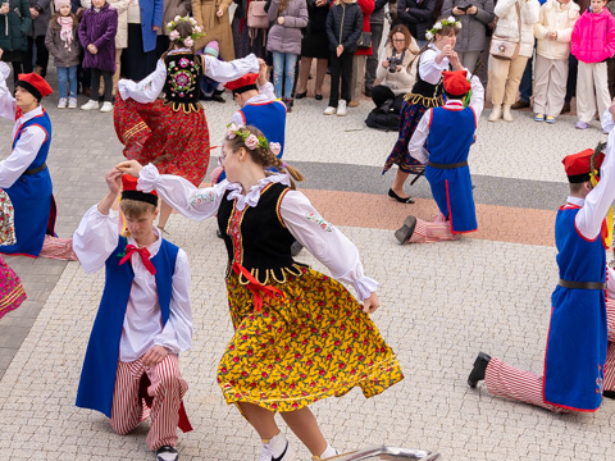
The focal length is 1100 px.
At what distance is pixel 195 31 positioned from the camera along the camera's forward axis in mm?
9084

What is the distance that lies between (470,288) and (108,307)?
3.31m

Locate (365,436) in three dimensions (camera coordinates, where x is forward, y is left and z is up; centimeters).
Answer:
(611, -32, -114)

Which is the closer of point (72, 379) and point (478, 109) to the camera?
point (72, 379)

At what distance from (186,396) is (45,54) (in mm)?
8417

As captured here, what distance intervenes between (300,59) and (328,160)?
2.76m

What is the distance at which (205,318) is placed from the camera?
296 inches

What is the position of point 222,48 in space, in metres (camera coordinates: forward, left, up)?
(13.55, 1.05, 2.26)

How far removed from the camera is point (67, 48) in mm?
12569

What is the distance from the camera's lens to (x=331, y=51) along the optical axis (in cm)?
1296

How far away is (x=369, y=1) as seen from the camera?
13012mm

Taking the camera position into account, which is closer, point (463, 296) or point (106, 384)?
point (106, 384)

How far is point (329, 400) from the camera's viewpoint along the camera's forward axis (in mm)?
6534

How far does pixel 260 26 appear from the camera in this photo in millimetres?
13347

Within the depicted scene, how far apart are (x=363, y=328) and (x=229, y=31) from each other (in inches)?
342

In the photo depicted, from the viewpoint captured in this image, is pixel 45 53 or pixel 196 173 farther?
pixel 45 53

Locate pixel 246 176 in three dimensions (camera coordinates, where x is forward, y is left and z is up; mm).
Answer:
(5311, 295, 264)

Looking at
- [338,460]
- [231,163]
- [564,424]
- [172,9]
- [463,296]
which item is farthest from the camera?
[172,9]

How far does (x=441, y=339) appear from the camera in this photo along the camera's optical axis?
290 inches

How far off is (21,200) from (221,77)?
1.86 metres

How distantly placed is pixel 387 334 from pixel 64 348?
2.13 metres

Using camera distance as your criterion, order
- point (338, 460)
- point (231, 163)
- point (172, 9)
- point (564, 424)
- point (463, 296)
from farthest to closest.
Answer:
point (172, 9) → point (463, 296) → point (564, 424) → point (231, 163) → point (338, 460)

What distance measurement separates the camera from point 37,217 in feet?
27.2
